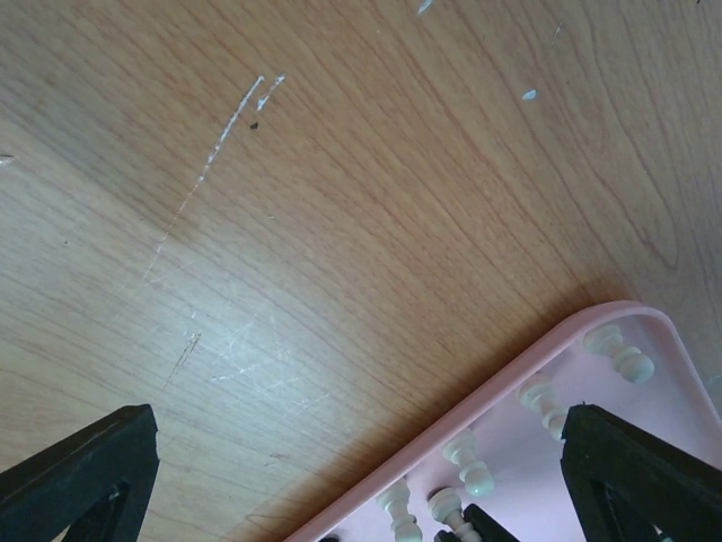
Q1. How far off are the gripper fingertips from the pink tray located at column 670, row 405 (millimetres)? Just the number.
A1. 213

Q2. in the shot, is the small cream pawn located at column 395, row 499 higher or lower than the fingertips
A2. lower

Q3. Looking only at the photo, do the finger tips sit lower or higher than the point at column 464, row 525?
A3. higher

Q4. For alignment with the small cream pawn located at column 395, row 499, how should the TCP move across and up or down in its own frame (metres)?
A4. 0.016 to the right; 0.097 down

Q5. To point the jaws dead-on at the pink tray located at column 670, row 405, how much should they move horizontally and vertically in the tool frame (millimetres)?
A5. 162 to the right; 87 down

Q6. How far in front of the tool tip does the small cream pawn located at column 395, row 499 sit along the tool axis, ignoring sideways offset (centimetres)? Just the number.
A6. 5.9

